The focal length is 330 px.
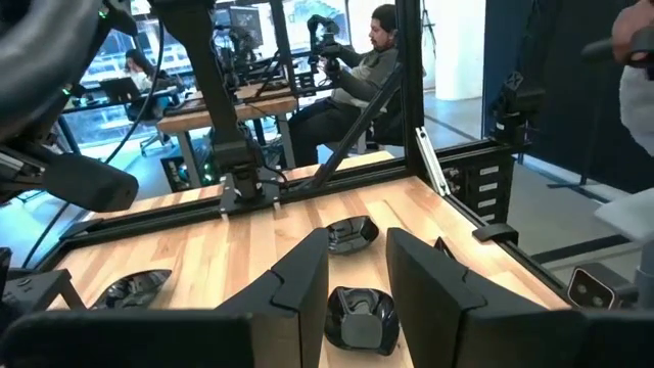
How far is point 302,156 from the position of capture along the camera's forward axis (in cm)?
226.6

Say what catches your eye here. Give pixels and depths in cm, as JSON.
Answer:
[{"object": "dish", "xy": [360, 314], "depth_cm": 37.0}]

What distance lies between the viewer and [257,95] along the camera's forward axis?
2153mm

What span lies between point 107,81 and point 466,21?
3.858m

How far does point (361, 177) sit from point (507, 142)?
340 mm

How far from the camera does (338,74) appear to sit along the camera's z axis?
2.079 m

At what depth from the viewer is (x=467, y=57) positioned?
12.308 ft

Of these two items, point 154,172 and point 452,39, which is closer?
point 154,172

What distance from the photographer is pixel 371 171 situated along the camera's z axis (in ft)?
2.441

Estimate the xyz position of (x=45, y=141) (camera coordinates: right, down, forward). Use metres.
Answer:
(-0.195, -0.032, 0.226)

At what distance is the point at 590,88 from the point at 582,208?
69.6 cm

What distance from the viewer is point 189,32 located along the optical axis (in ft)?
1.595

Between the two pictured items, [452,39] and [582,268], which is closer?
[582,268]

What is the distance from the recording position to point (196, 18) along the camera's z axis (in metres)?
0.476

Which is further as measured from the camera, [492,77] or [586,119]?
[492,77]

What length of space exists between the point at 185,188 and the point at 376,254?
224.5cm

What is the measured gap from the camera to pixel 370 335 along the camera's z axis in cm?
34.7

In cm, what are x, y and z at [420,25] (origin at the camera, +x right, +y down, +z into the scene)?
(16.5, -29.2, 59.3)
